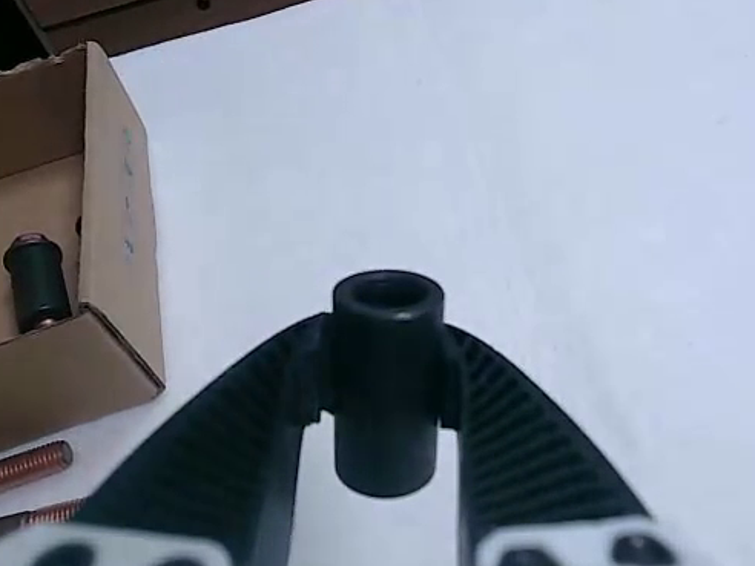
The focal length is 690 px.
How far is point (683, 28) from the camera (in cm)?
29.3
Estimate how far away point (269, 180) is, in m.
0.28
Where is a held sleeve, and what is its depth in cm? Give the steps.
Position in the image: (387, 394)
Opposite edges: (390, 498), (399, 271)
Size in the image = √((399 − 390)² + (498 − 271)²) = 227 px
True size ≈ 4.1 cm
Depth = focal length × true size ÷ size in the image = 690 × 4.1 ÷ 227 = 12.5 cm
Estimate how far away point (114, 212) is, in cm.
23.1
